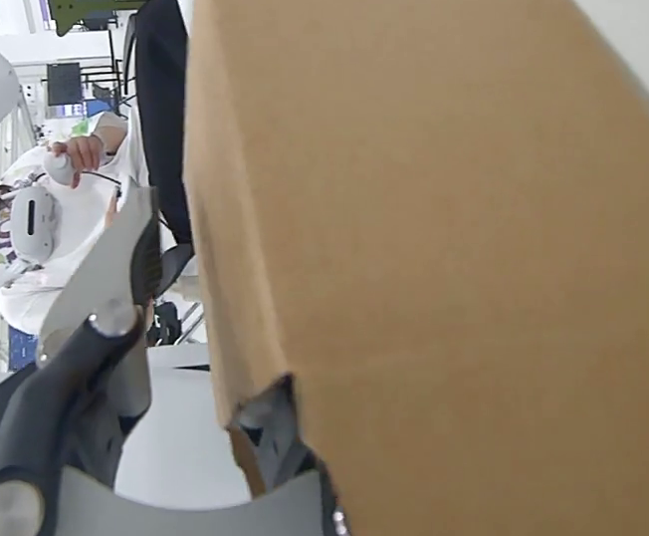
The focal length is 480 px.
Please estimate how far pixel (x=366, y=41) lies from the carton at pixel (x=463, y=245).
From pixel (x=366, y=41) to the carton at pixel (x=463, y=245) it is 4.0 cm.

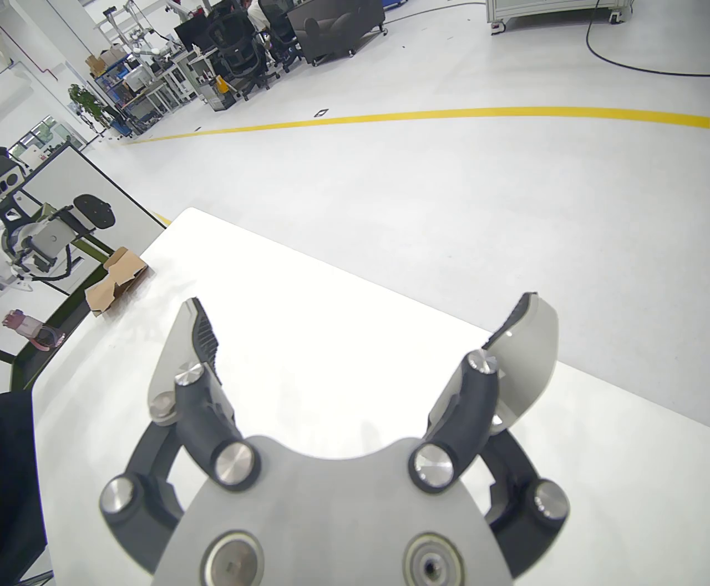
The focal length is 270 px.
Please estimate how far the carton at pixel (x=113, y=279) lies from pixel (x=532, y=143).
From the carton at pixel (x=113, y=279) to pixel (x=532, y=143) it is 169.2 cm.

